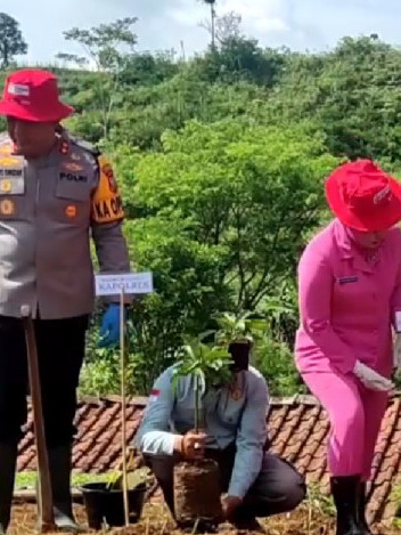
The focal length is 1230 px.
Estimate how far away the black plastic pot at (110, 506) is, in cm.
465.6
